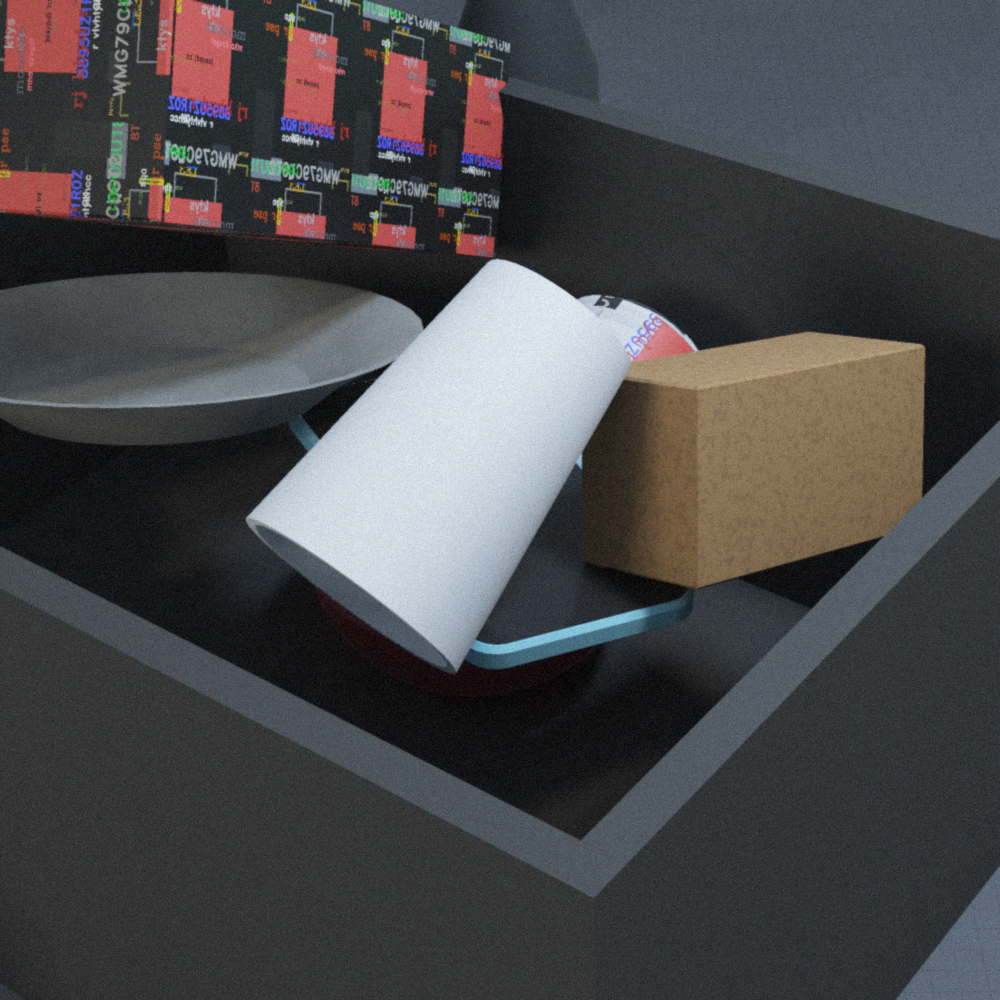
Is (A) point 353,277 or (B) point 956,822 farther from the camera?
(A) point 353,277

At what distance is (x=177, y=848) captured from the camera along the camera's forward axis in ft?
1.74

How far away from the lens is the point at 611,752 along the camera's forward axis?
71.0 centimetres

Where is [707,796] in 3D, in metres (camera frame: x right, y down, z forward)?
(0.045, 0.064, 0.460)

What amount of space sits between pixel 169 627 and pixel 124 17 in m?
0.26

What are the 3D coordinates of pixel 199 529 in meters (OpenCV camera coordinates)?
(-0.115, 0.011, 0.819)

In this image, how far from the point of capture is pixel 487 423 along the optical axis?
0.54 metres

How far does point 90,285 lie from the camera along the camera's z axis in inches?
29.01

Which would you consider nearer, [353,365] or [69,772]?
[69,772]

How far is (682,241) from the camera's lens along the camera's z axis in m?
0.72

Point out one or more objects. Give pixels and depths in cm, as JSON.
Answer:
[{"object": "cup", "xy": [449, 463], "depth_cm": 53.8}, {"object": "box", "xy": [753, 457], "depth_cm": 58.4}]

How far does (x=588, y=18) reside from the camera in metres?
1.21

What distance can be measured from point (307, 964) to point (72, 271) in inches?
14.47

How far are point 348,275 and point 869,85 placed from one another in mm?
404

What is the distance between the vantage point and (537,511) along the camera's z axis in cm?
55.6

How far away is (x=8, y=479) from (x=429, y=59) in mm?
244

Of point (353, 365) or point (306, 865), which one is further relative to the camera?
point (353, 365)

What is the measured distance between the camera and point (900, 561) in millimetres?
516
